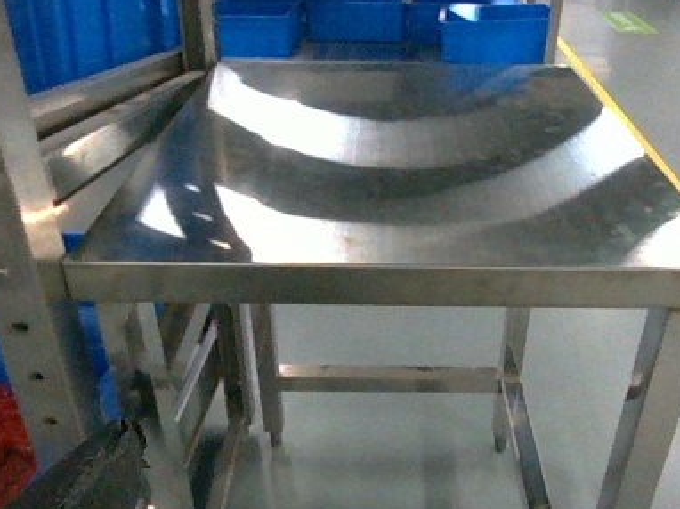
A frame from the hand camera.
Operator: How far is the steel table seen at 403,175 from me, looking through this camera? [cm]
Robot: 72.5 centimeters.
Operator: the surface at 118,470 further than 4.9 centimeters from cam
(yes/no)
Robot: Yes.
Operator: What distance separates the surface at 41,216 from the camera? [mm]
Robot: 532 millimeters.
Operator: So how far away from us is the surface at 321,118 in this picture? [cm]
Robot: 89.2 centimeters.
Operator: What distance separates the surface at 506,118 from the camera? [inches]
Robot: 34.7 inches.
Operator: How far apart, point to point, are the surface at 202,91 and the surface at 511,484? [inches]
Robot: 36.8 inches.
